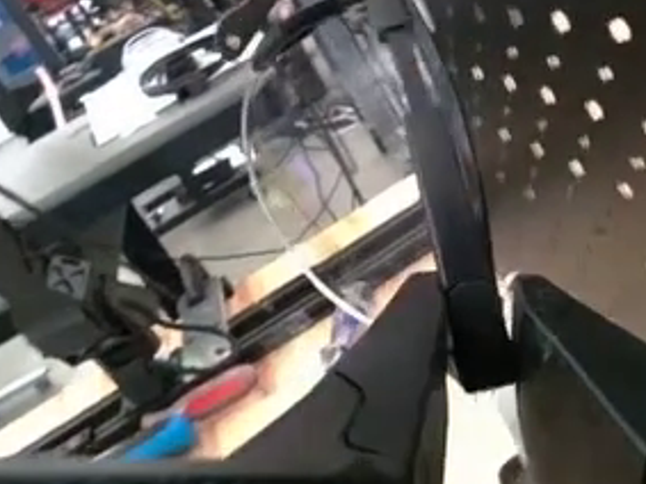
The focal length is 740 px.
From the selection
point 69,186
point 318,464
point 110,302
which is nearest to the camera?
point 318,464

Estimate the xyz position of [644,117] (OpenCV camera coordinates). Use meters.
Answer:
(0.070, -0.027, 0.152)

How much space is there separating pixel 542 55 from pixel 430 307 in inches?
4.51

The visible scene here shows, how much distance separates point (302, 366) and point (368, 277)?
0.109 m

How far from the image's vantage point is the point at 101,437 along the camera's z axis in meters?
0.715

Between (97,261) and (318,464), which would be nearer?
(318,464)

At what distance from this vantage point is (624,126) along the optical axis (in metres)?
0.162

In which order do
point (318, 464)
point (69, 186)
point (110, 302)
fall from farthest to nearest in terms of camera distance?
1. point (69, 186)
2. point (110, 302)
3. point (318, 464)

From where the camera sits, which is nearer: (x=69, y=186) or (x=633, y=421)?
(x=633, y=421)

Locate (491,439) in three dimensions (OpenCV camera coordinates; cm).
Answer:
(11.0, 12.6, 47.4)

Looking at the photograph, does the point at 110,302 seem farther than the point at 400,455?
Yes

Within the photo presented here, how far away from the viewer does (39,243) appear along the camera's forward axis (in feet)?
2.155

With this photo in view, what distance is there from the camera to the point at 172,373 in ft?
2.362

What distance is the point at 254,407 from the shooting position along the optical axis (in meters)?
0.646

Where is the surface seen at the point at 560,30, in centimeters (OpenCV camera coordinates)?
(5.7, -5.0, 16.7)

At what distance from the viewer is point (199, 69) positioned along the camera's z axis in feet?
3.525

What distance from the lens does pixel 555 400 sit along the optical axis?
81 millimetres

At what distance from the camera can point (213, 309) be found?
2.599ft

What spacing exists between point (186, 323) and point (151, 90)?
48.7cm

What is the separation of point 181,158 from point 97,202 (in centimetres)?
11.9

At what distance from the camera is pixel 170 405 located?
2.332 feet

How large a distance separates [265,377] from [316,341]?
0.054m

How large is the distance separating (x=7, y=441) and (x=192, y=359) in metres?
0.223
